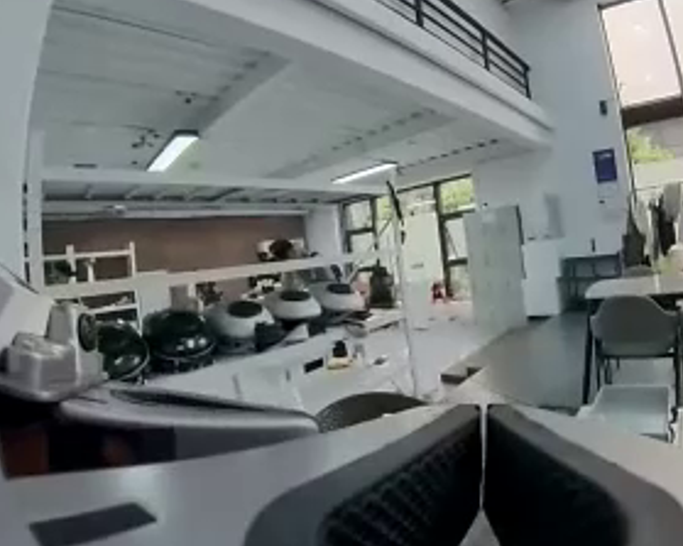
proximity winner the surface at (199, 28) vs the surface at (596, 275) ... The surface at (199, 28)
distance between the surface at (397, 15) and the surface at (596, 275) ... 4.05 meters
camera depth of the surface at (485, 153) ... 5.26 meters
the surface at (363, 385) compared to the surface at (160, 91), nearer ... The surface at (363, 385)
